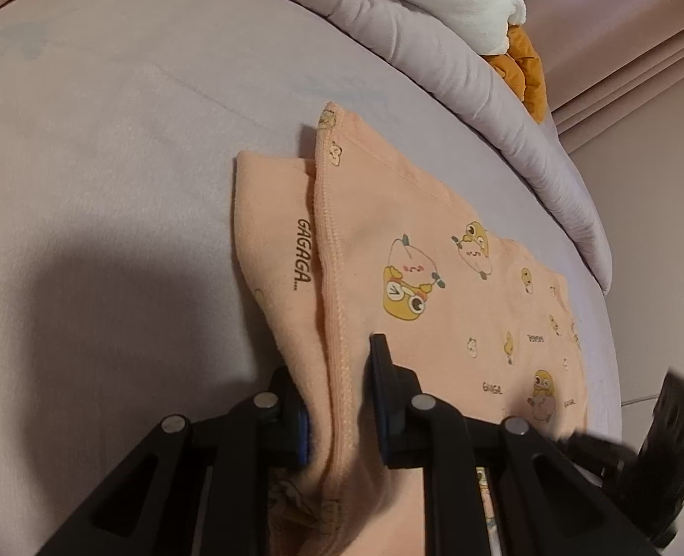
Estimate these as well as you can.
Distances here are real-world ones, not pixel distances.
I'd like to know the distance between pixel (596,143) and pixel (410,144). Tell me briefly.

About 168.7 centimeters apart.

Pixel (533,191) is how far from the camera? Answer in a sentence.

That's 46.0 centimeters.

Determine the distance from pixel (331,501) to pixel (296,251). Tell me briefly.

roughly 9.1 centimeters

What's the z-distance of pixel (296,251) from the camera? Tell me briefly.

Maybe 11.7 centimeters.

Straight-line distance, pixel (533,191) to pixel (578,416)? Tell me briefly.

Estimated: 39.4 centimeters.

